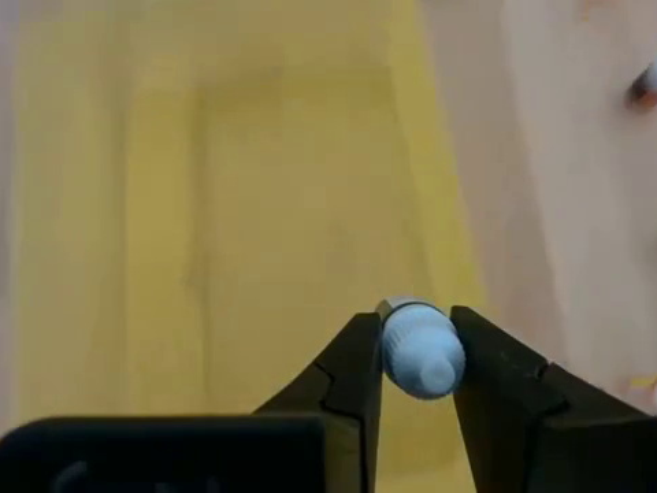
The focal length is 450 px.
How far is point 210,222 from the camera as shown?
9.76 inches

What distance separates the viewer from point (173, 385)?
23.0 centimetres

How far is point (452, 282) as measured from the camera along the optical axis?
22.7cm

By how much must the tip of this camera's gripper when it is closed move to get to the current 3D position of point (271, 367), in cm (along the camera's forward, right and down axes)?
(11.9, -4.9, 4.2)

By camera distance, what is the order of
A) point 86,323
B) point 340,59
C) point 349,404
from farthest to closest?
point 340,59 > point 86,323 > point 349,404

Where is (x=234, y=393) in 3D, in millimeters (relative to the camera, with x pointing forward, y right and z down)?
(226, -46, 73)

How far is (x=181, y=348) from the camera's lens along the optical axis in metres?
0.234

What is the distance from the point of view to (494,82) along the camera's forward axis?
0.825ft

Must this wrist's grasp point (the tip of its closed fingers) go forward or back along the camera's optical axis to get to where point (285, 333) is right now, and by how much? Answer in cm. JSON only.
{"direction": "forward", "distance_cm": 12.3}

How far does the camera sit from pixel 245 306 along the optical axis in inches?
9.27

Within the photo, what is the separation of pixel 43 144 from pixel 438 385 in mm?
275

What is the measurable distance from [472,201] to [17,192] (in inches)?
9.98

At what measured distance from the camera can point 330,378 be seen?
68 mm

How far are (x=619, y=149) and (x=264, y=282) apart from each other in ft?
0.689

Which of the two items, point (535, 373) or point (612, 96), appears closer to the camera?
point (535, 373)

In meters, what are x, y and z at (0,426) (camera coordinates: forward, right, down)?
(0.235, -0.162, 0.090)

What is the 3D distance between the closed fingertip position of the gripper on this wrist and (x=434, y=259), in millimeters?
128

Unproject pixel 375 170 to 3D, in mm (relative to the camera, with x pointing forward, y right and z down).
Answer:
(245, 27, -42)

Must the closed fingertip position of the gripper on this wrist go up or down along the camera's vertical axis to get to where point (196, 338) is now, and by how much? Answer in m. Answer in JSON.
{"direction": "down", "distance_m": 0.028}

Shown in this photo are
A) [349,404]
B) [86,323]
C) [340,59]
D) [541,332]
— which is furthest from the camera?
[340,59]

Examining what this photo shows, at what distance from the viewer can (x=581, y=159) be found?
0.235 metres

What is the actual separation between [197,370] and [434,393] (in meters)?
0.175

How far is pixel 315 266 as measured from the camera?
23.6 centimetres

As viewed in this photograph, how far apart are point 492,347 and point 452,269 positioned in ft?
0.506

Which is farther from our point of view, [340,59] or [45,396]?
[340,59]

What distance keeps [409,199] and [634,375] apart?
145 mm

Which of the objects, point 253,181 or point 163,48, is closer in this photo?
point 253,181
